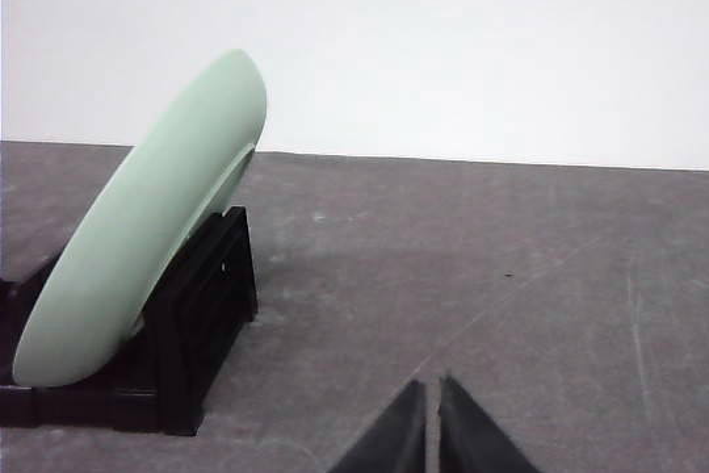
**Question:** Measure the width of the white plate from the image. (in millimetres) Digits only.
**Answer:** 41

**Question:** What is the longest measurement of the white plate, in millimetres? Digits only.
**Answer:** 177

